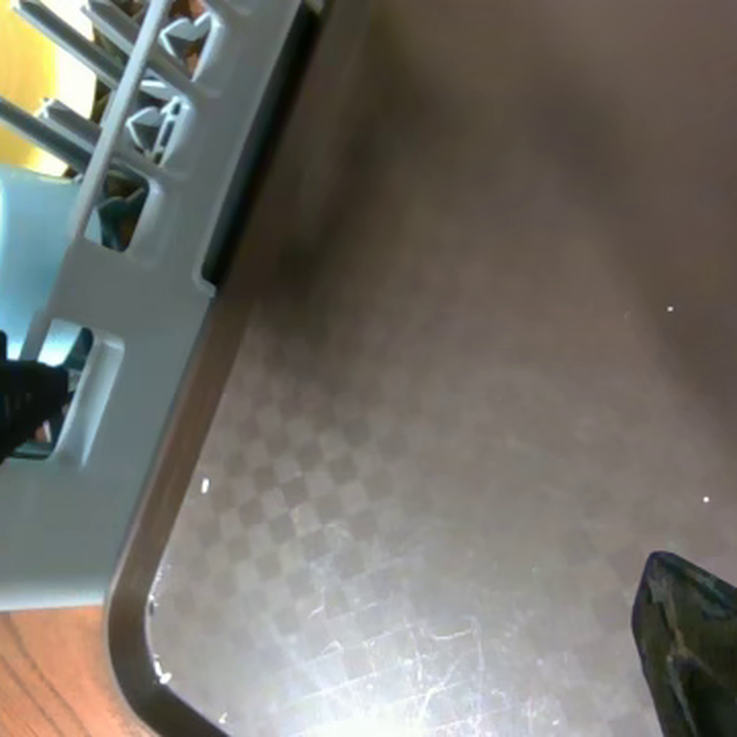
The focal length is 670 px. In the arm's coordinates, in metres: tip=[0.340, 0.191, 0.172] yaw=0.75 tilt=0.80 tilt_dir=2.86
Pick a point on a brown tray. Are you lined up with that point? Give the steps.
Brown tray: at (531, 389)
Spot straight below the gripper: (528, 558)
Offset right in the picture ≈ 0.006 m
Offset up in the picture ≈ 0.063 m
Picture right, in the arm's axes = (cos(yaw), sin(yaw)) = (cos(0.75), sin(0.75)) = (0.732, 0.682)
Picture up, in the arm's axes = (-sin(yaw), cos(yaw)) = (-0.682, 0.732)
Move = offset right × picture right + offset up × picture up = 0.006 × (0.732, 0.682) + 0.063 × (-0.682, 0.732) = (-0.039, 0.050) m
Target = tip + move = (0.340, 0.191) + (-0.039, 0.050) = (0.301, 0.241) m
Distance to move = √((-0.039)² + 0.050²) = 0.063 m
Lined up (within 0.02 m)? 0.063 ≥ 0.02, so no
